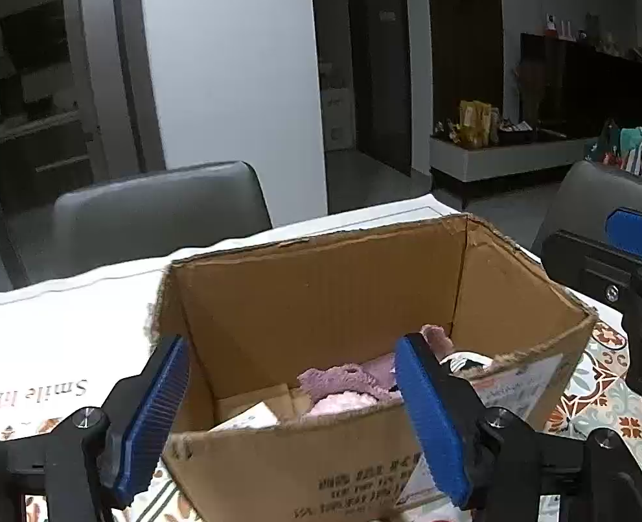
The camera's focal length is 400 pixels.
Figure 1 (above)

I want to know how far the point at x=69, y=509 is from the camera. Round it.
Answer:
2in
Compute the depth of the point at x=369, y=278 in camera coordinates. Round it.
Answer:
12in
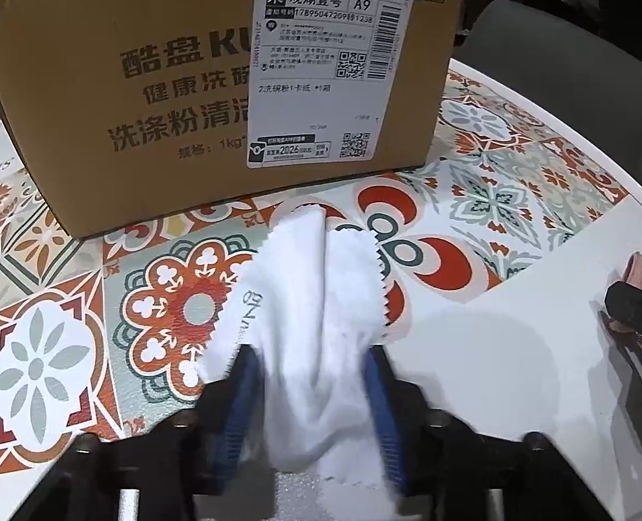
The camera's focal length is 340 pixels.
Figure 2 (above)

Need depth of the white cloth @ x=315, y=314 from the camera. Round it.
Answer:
5in
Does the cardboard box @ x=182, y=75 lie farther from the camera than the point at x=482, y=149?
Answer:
no
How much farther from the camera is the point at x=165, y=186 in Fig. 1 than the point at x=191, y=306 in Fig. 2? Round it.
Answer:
18in
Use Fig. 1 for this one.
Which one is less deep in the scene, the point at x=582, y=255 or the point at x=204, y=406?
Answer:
the point at x=582, y=255
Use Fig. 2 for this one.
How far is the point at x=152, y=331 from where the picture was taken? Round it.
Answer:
5in
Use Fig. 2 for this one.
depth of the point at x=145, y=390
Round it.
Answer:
4in
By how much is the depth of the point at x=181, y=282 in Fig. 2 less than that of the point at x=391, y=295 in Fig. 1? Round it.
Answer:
6in
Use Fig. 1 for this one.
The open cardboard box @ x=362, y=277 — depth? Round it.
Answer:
12in
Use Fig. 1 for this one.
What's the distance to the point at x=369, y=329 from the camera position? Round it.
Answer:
13in
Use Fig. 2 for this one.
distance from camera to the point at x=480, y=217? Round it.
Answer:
7in
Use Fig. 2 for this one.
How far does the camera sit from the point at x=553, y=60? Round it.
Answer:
13in
